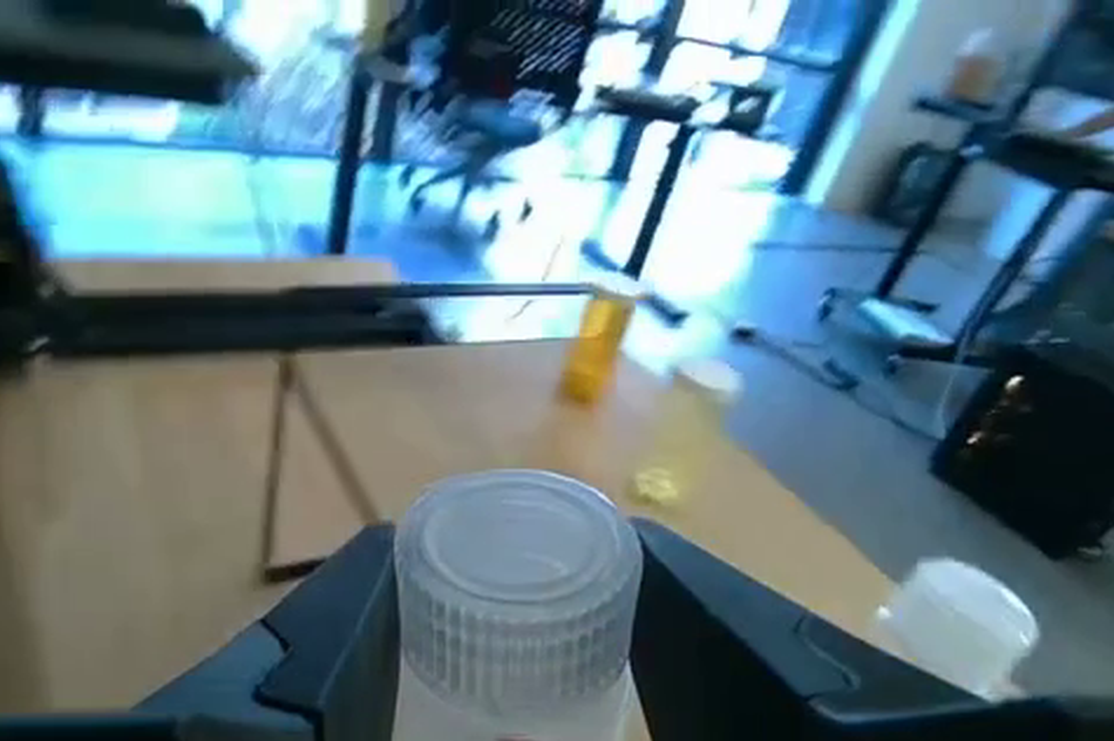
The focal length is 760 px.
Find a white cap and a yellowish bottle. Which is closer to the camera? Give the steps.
White cap: at (514, 549), depth: about 9.7 cm
Yellowish bottle: at (688, 437), depth: about 29.7 cm
Depths: 9.7 < 29.7
Closer to the camera: white cap
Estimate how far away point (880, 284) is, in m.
3.413
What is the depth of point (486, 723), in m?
0.095
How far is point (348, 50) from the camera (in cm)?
230.0
